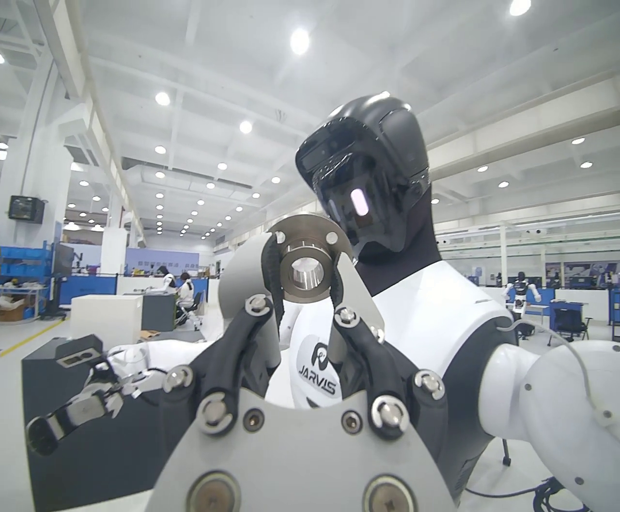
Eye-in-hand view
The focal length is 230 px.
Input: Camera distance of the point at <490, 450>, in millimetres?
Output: 1526 millimetres.
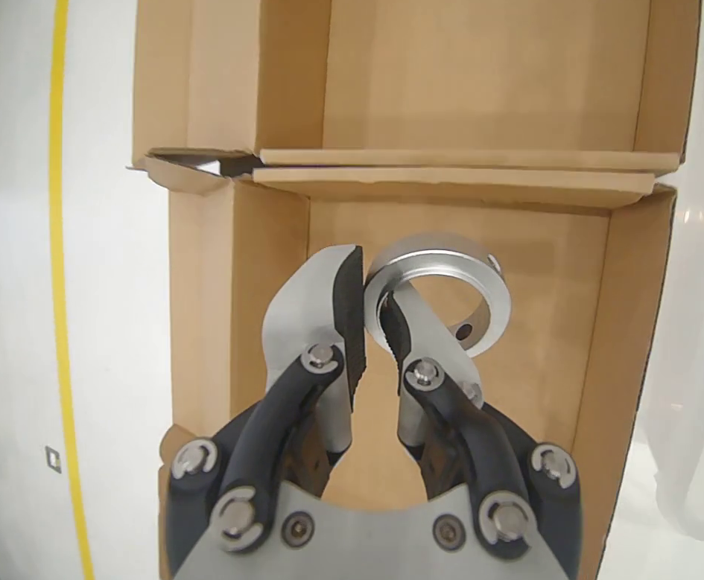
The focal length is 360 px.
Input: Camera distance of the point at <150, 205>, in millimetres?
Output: 1316 millimetres.
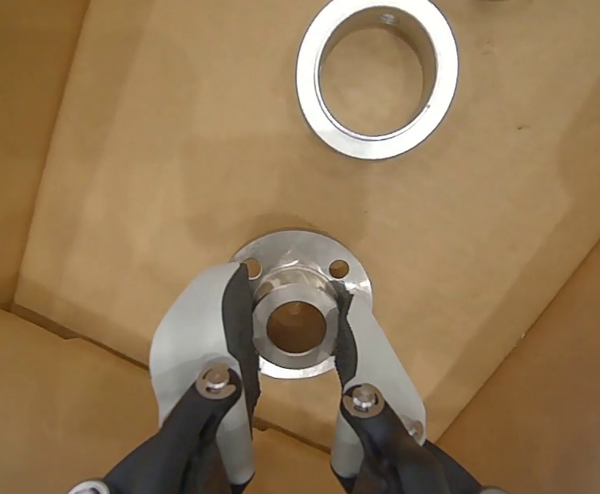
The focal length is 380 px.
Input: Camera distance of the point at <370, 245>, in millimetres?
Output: 147 millimetres.
